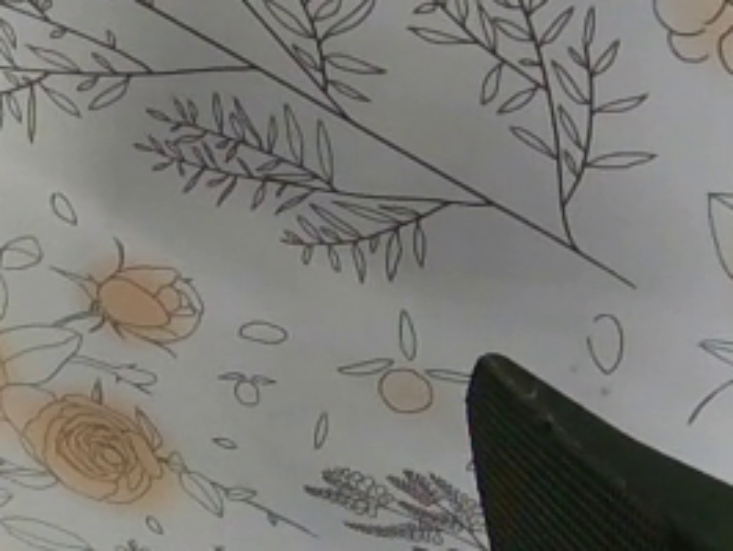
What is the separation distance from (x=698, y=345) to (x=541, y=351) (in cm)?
2.3

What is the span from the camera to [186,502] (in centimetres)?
20.9

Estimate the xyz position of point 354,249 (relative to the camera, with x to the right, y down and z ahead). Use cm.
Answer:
(-0.2, -0.4, 17.1)

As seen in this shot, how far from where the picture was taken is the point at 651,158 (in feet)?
0.504

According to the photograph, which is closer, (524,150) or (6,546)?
(524,150)

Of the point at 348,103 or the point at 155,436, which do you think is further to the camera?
the point at 155,436

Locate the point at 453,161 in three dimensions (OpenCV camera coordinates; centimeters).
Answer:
(1.2, -1.7, 16.0)

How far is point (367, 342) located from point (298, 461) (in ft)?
0.101

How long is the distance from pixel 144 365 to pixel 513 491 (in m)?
0.084

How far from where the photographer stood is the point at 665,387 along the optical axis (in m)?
0.173

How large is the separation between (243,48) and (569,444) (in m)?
0.077

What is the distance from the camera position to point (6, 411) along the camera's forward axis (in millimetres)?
206

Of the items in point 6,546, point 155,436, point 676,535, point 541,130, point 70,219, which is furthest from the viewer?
point 6,546

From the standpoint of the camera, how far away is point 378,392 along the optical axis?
0.185 m

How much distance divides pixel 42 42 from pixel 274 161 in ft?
0.132

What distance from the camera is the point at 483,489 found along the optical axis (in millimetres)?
147

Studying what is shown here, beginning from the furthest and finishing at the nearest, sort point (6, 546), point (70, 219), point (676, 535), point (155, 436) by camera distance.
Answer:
point (6, 546)
point (155, 436)
point (70, 219)
point (676, 535)

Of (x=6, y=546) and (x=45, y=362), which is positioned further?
(x=6, y=546)

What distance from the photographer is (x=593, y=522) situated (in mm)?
104

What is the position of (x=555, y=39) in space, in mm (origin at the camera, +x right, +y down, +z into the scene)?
(25, -31, 147)

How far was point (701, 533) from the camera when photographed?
9.0cm

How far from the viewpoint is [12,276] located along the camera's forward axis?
188 mm

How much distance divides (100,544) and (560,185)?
4.88 inches
